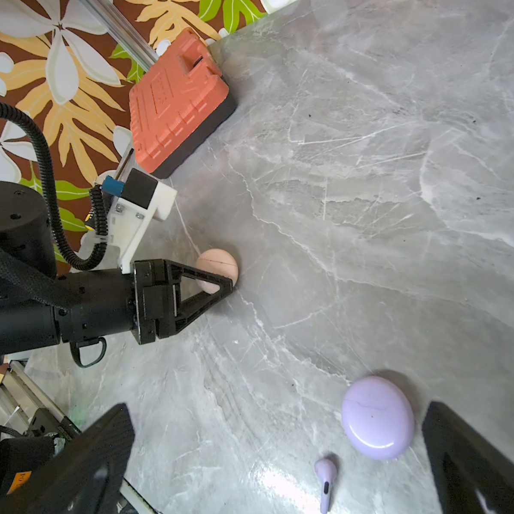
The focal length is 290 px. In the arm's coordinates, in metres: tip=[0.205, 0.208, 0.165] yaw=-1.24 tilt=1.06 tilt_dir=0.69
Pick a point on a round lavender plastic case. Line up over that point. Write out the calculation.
Round lavender plastic case: at (378, 417)
Spot straight below the gripper: (382, 422)
Offset right in the image: about -0.002 m
Offset up in the image: about 0.003 m
Image right, in the arm's axes = (cos(yaw), sin(yaw)) = (cos(-1.24), sin(-1.24)) = (0.325, -0.946)
Image up, in the arm's axes = (-sin(yaw), cos(yaw)) = (0.946, 0.325)
Move = offset right * image right + offset up * image up = -0.002 * (0.325, -0.946) + 0.003 * (0.946, 0.325) = (0.002, 0.003) m
Goal = tip + move = (0.205, 0.208) + (0.002, 0.003) = (0.207, 0.211) m
Length of the move = sqrt(0.002^2 + 0.003^2) = 0.004 m
Lined up before the move (within 0.02 m)? 0.004 < 0.02, so yes
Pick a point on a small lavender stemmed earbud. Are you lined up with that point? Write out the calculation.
Small lavender stemmed earbud: at (325, 481)
Spot straight below the gripper: (382, 422)
Offset right in the image: about -0.048 m
Offset up in the image: about -0.035 m
Image right, in the arm's axes = (cos(yaw), sin(yaw)) = (cos(-1.24), sin(-1.24)) = (0.325, -0.946)
Image up, in the arm's axes = (-sin(yaw), cos(yaw)) = (0.946, 0.325)
Move = offset right * image right + offset up * image up = -0.048 * (0.325, -0.946) + (-0.035) * (0.946, 0.325) = (-0.049, 0.034) m
Goal = tip + move = (0.205, 0.208) + (-0.049, 0.034) = (0.156, 0.242) m
Length of the move = sqrt((-0.049)^2 + 0.034^2) = 0.060 m
Lined up (within 0.02 m)? 0.060 >= 0.02, so no
